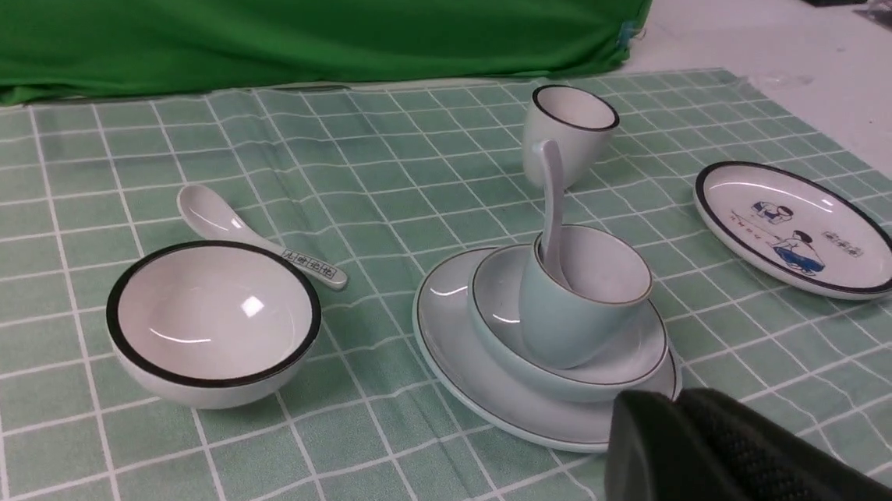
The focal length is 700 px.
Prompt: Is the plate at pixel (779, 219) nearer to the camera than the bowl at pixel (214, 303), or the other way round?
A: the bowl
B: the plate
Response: A

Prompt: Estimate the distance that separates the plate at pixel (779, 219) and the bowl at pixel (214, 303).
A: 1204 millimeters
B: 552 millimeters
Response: B

